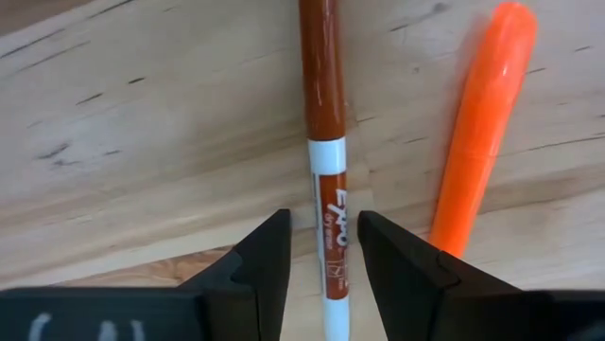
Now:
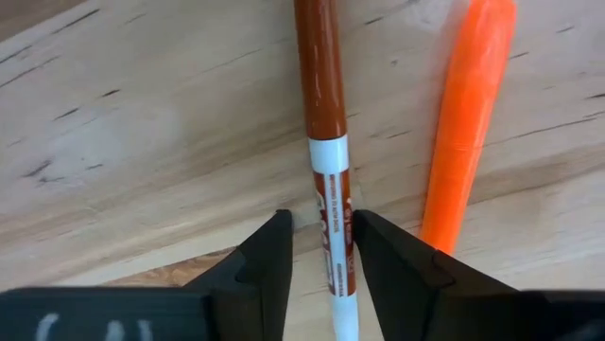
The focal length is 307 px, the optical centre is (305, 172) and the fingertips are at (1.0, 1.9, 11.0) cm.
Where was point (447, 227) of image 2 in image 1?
[457, 234]
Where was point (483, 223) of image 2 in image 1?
[490, 233]
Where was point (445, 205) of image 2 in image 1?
[455, 211]
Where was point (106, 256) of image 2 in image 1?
[115, 244]
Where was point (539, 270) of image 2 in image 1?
[544, 283]
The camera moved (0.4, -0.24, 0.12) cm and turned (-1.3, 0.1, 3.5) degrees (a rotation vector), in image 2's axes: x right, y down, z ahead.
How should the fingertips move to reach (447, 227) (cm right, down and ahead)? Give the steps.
In image 1: (457, 234)
Lens distortion: small
With the camera's turn undone = (457, 234) rotated by (1.3, -0.1, -3.5) degrees = (459, 217)
Parallax in x = 459 - 447 = 12 px
Pixels from centre = 459 - 305 = 154 px
Depth = (focal length * move right - pixels from centre * move ahead) / parallax = (307 * 0.4 - 154 * 0.12) / 12 = (122.8 - 18.48) / 12 = 104.32 / 12 = 8.7 cm
Right of the camera = (x - centre x) * depth / focal length = (447 - 305) * 8.7 / 307 = 4.0 cm
Down from the camera = (y - centre y) * depth / focal length = (227 - 172) * 8.7 / 307 = 1.6 cm
From the fingertips = (right, down, depth) - fingertips = (4.0, 1.6, 8.7) - (1.0, 1.9, 11.0) = (3.0, -0.3, -2.3) cm
Between the fingers? maybe
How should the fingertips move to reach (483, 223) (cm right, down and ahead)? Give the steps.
In image 1: (490, 233)
Lens distortion: small
With the camera's turn undone = (490, 233) rotated by (1.3, -0.1, -3.5) degrees = (492, 214)
Parallax in x = 492 - 483 = 9 px, too small to triangulate
Estimated depth ~ 10.2 cm
Right of the camera = (x - centre x) * depth / focal length = (483 - 305) * 10.2 / 307 = 5.9 cm
Down from the camera = (y - centre y) * depth / focal length = (223 - 172) * 10.2 / 307 = 1.7 cm
From the fingertips = (right, down, depth) - fingertips = (5.9, 1.7, 10.2) - (1.0, 1.9, 11.0) = (4.9, -0.2, -0.8) cm
Between the fingers? maybe
